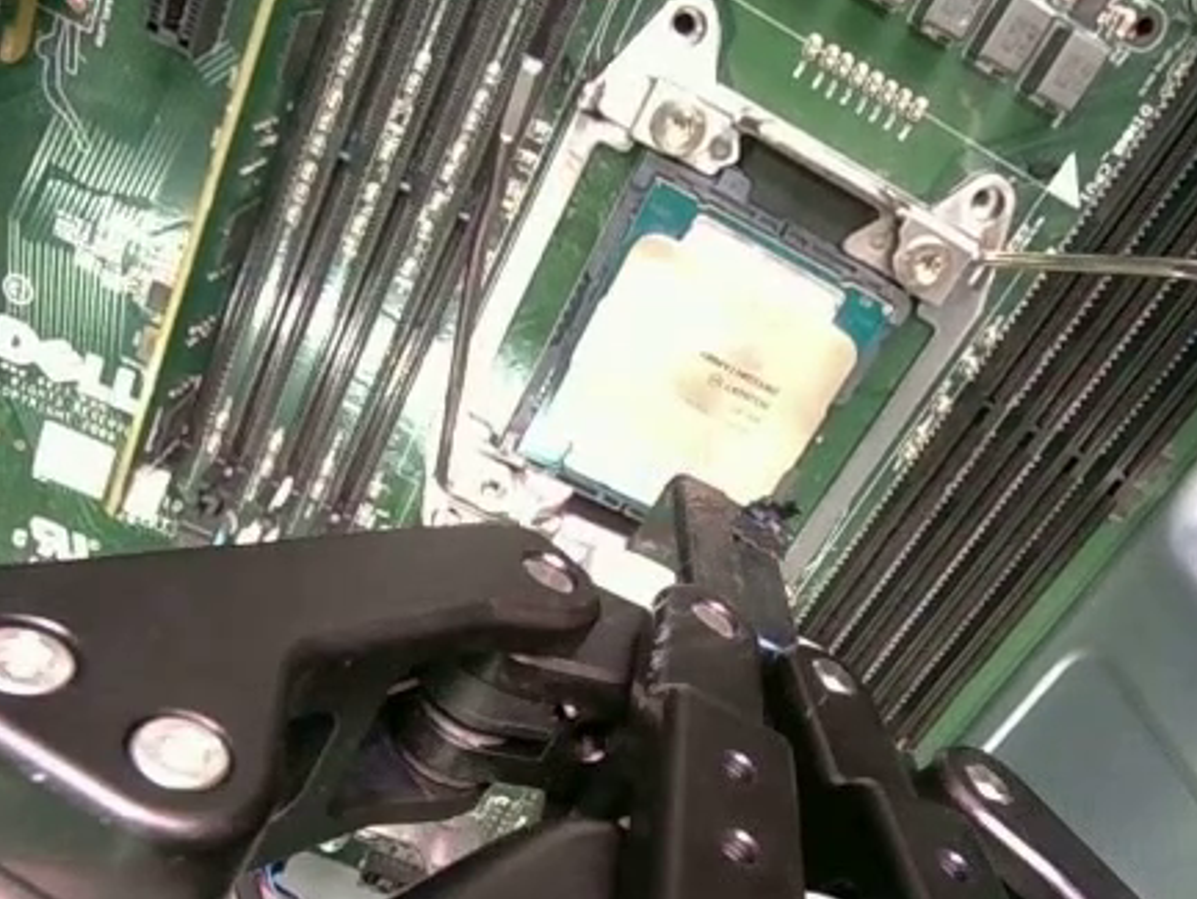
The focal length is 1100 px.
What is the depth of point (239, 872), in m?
0.070
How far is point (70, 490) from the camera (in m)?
0.206
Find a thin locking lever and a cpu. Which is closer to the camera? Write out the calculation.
Thin locking lever: pixel (1170, 269), depth ≈ 13.6 cm
Cpu: pixel (700, 358), depth ≈ 18.4 cm
Compare the depths: 13.6 < 18.4
Closer: thin locking lever
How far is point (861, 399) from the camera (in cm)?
19.6
